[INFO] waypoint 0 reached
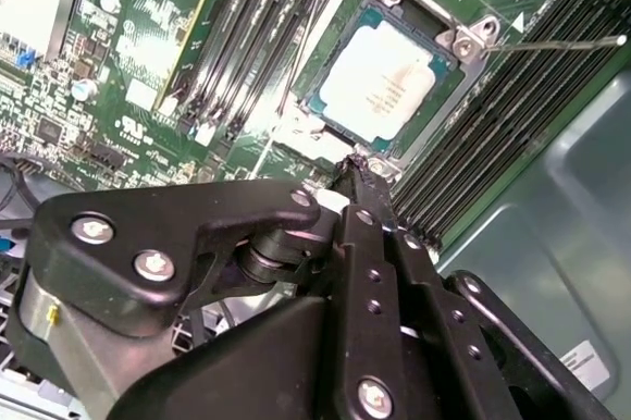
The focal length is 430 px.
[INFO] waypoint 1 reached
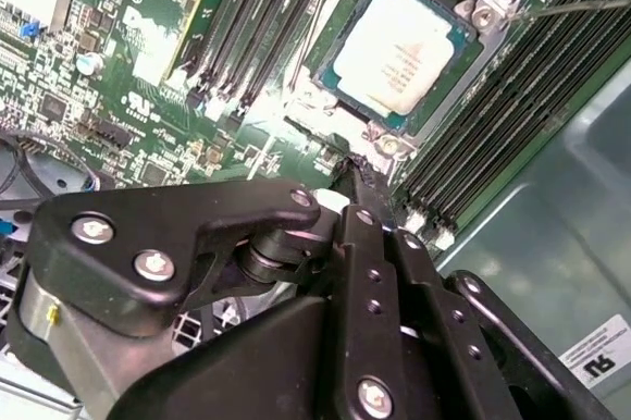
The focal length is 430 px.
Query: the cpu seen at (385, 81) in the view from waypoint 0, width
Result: About 4.4 centimeters.
